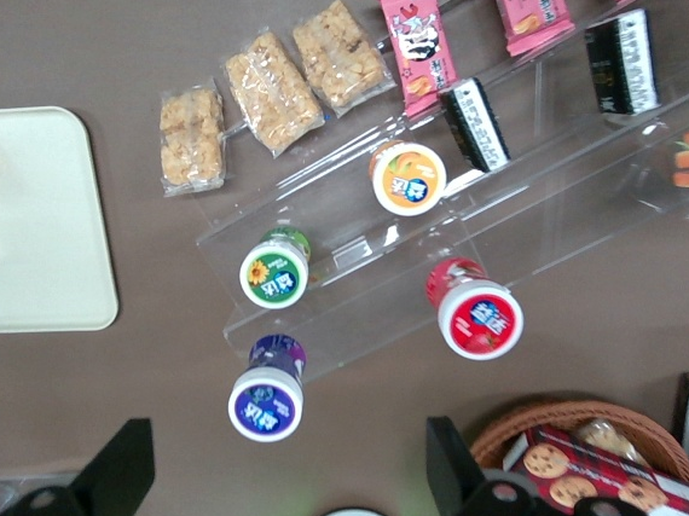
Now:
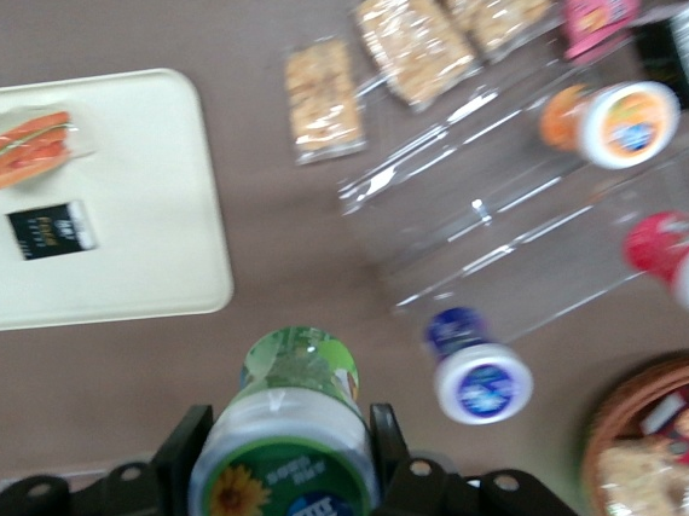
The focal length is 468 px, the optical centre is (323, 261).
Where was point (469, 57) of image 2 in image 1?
[312, 111]
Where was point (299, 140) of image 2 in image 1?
[165, 175]
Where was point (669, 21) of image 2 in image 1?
[452, 92]
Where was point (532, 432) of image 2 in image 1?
[406, 465]
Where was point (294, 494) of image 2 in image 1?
out of view
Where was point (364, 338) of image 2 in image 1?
[242, 363]
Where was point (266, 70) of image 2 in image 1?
[149, 112]
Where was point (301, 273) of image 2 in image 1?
[182, 298]
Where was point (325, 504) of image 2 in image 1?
out of view
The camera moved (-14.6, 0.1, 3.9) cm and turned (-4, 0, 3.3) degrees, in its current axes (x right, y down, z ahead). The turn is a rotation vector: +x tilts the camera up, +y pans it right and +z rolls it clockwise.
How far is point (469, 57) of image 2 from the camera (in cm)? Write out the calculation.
Match in image 1: (312, 111)
Lens distortion: small
Without the rotation = (312, 111) rotated by (4, 0, -3.3) degrees = (302, 75)
Parallax in x = 302 - 469 = -167 px
Pixels from centre = 302 - 323 = -21 px
Depth = (focal length * move right - pixels from centre * move ahead) / parallax = (468 * (-14.6) - (-21) * 3.9) / (-167) = (-6832.8 - (-81.9)) / (-167) = -6750.9 / (-167) = 40.4 cm
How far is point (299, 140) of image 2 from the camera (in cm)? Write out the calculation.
Match in image 1: (165, 175)
Lens distortion: small
Without the rotation = (165, 175) rotated by (4, 0, -3.3) degrees = (157, 150)
Parallax in x = 157 - 299 = -142 px
Pixels from centre = 157 - 323 = -166 px
Depth = (focal length * move right - pixels from centre * move ahead) / parallax = (468 * (-14.6) - (-166) * 3.9) / (-142) = (-6832.8 - (-647.4)) / (-142) = -6185.4 / (-142) = 43.6 cm
